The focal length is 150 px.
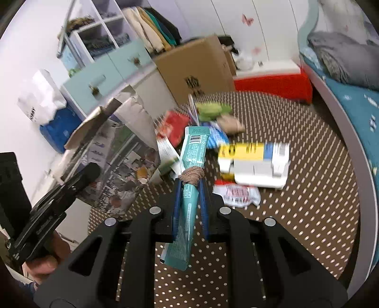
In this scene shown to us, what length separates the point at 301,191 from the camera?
150mm

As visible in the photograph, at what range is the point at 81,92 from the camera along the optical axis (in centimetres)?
60.2

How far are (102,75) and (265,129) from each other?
2.998 ft

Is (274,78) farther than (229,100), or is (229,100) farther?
(274,78)

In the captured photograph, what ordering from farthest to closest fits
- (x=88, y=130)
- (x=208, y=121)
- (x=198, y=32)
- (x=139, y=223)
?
(x=198, y=32), (x=208, y=121), (x=88, y=130), (x=139, y=223)

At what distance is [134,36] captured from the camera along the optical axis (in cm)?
89.3

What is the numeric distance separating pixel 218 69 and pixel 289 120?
2.557ft

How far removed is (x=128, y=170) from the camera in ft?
0.539

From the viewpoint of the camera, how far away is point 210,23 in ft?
3.576

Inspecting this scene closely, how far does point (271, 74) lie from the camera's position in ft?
3.445

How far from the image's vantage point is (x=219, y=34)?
3.836ft

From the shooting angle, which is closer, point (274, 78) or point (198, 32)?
point (274, 78)

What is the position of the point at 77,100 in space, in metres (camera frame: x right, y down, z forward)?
(-0.608, -0.248, 0.588)

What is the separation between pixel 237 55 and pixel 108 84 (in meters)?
1.144

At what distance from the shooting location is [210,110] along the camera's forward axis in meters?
0.286

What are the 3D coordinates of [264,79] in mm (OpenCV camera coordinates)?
(665, -588, 1076)

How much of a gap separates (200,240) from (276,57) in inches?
66.71

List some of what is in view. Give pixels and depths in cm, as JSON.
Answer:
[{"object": "bench", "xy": [295, 213], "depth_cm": 13.5}, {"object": "teal wrapper", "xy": [193, 151], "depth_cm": 14.9}]
